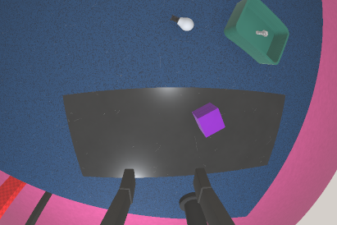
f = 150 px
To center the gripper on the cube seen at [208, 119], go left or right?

right

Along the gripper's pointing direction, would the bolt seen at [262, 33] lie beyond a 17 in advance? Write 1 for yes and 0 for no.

0

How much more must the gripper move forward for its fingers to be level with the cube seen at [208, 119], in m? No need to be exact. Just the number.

0.19

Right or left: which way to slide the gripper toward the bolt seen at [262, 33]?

right

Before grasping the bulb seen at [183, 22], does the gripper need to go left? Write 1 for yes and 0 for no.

0

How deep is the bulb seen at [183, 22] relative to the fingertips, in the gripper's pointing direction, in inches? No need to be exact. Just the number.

9

